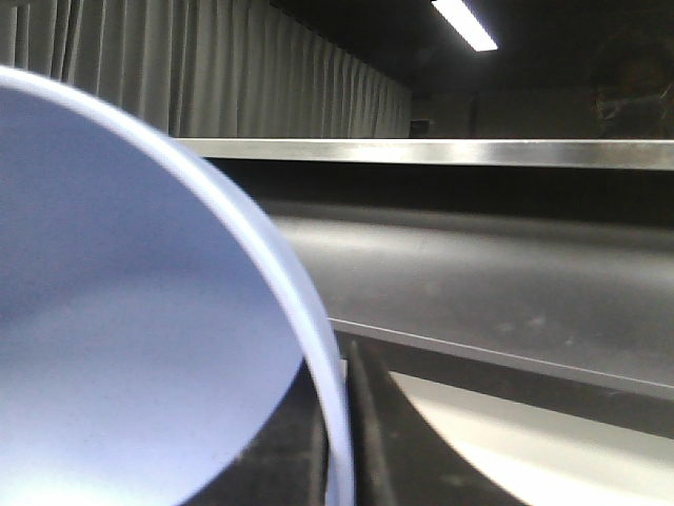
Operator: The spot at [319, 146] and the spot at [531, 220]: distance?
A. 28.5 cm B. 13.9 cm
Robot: B
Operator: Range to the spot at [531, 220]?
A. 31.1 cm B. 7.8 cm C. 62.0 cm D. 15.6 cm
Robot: A
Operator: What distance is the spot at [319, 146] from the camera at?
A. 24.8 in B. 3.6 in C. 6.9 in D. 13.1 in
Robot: D
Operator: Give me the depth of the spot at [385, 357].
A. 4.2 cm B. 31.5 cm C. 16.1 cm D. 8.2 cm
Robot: B
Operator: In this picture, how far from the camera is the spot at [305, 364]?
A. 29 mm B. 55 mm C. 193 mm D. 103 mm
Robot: D
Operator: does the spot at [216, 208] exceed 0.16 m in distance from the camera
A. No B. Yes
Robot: A
